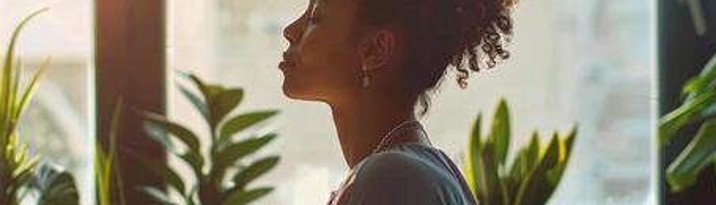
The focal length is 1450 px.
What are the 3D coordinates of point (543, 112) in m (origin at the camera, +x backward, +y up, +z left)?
(-2.46, -0.02, -0.31)

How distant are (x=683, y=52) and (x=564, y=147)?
0.39 meters

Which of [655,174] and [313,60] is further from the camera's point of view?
[655,174]

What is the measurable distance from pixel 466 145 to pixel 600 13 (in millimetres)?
340

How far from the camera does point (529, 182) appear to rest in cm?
212

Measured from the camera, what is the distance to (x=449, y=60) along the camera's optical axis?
110 cm

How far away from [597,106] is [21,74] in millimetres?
961

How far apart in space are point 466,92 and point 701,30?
0.40 metres

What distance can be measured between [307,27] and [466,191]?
178mm

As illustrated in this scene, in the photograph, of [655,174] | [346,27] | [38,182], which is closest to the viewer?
[346,27]

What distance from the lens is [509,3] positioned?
1168 mm

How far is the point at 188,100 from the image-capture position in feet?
7.67

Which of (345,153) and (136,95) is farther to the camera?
(136,95)

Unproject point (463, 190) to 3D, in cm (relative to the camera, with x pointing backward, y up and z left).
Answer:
(-102, -6, -7)

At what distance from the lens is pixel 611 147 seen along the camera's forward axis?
97.1 inches

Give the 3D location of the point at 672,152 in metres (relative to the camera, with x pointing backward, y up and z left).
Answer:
(-2.45, -0.08, -0.53)

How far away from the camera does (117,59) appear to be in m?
2.32

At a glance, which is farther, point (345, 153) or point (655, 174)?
point (655, 174)

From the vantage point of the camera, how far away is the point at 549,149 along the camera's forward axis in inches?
84.5

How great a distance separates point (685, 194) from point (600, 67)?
257 mm

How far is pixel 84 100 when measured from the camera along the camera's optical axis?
235cm

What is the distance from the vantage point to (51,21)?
2.34 m

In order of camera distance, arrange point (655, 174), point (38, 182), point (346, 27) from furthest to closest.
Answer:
point (655, 174) → point (38, 182) → point (346, 27)
